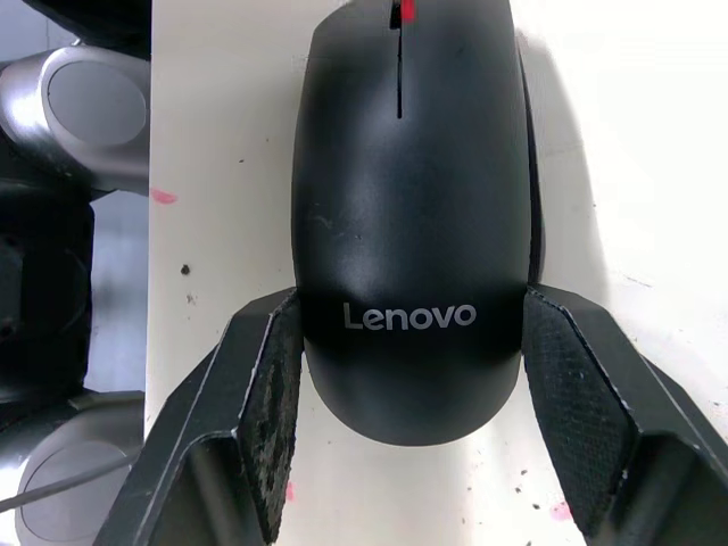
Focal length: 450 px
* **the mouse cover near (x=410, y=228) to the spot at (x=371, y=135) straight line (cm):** 2.1
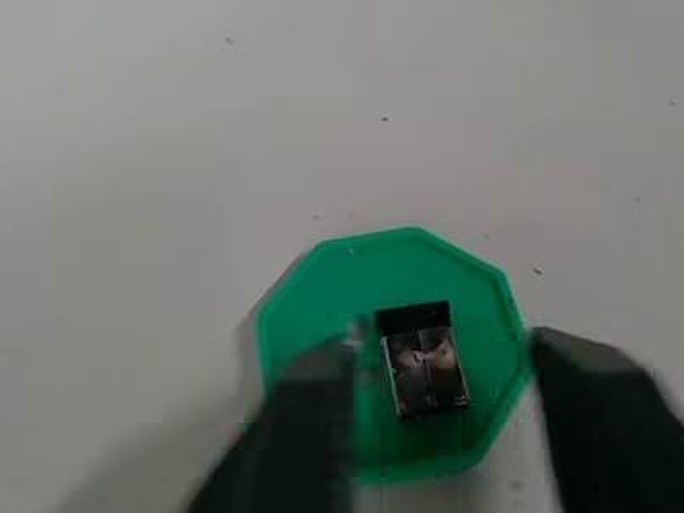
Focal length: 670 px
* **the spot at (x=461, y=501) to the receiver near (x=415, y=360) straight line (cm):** 2.4
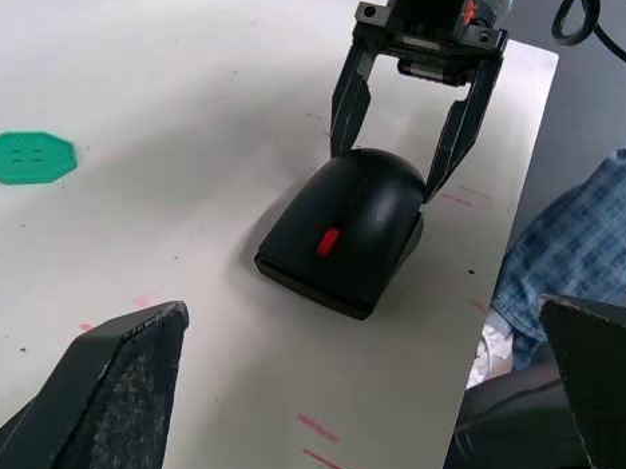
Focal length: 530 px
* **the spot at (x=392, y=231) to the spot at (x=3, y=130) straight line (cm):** 21.7
